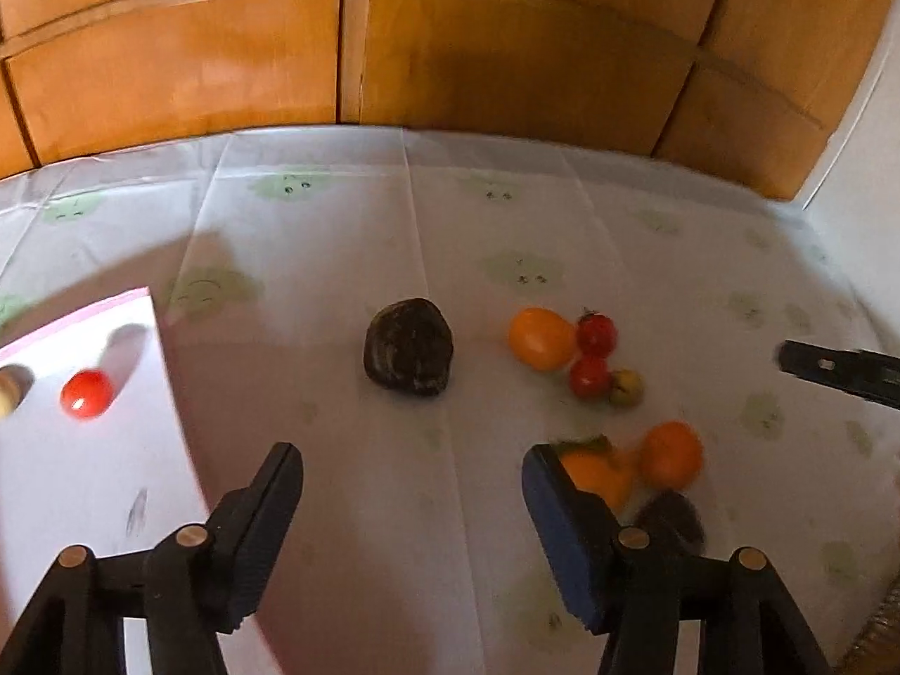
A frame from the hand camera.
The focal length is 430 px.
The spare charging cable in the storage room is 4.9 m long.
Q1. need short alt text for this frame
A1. A gripper's view of assorted produce on a pale tablecloth with green cartoon faces.

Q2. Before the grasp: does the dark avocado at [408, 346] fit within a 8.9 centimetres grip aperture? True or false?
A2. True.

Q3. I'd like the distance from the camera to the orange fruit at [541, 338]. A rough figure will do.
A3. 24 centimetres from the camera.

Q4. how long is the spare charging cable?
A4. 4.9 m

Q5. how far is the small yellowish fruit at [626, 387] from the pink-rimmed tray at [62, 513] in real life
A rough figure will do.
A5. It comes to 32 centimetres.

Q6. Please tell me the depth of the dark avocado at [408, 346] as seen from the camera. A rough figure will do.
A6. 22 centimetres or so.

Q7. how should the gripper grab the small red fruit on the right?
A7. Close slowly with light force so it doesn't squash, and avoid bumping the fruit touching it.

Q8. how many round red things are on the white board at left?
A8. just one

